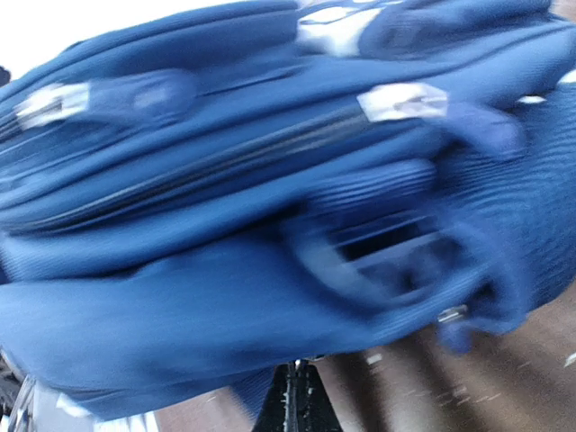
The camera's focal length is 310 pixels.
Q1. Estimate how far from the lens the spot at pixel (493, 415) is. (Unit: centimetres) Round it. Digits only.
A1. 9

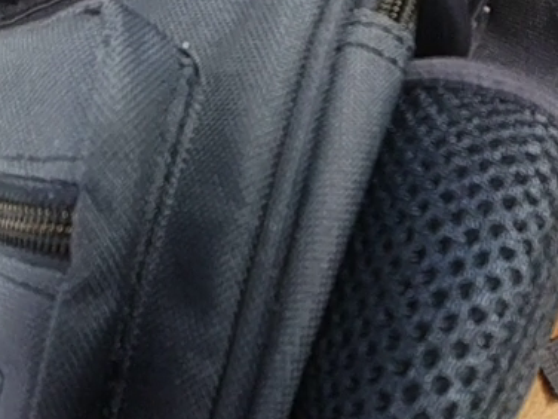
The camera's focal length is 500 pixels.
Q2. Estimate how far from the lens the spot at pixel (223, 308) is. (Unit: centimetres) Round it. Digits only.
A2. 6

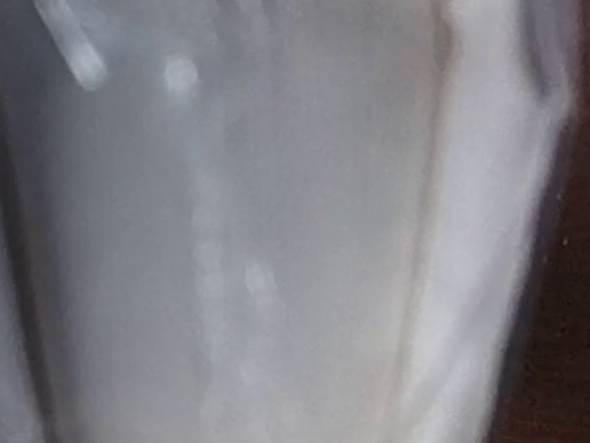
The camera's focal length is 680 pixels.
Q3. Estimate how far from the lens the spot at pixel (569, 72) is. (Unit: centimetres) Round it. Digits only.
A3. 29

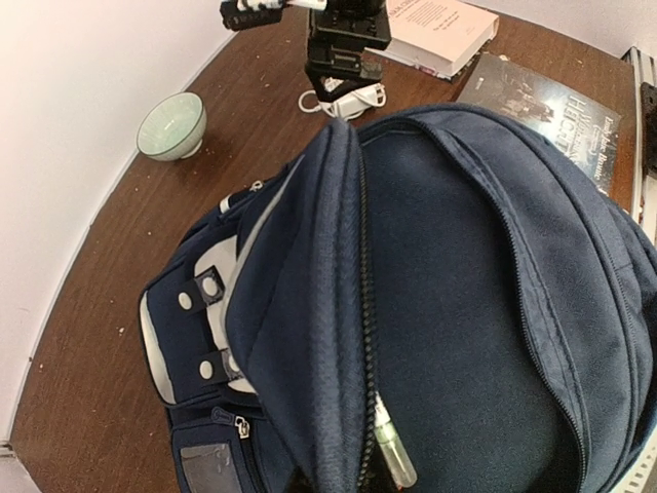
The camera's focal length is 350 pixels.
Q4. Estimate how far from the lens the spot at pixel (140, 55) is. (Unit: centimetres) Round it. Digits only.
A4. 43

